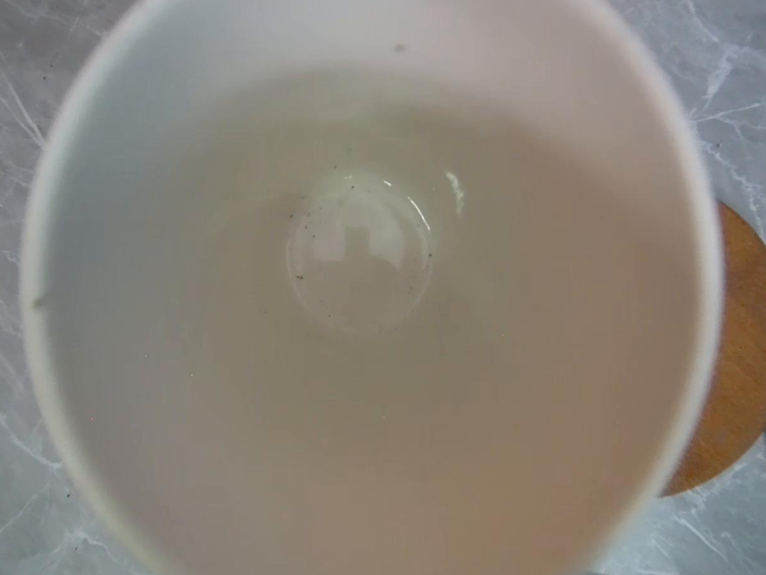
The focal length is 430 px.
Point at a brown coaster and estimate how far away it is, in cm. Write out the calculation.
Location: (756, 333)
Opposite edges: (717, 474), (762, 241)
Apparent size = √((762 - 717)² + (474 - 241)²) = 237 px
Real size ≈ 7.9 cm
Depth = focal length × real size / apparent size = 430 × 7.9 / 237 = 14.3 cm
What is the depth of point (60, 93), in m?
0.173
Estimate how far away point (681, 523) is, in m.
0.166
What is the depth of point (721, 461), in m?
0.154
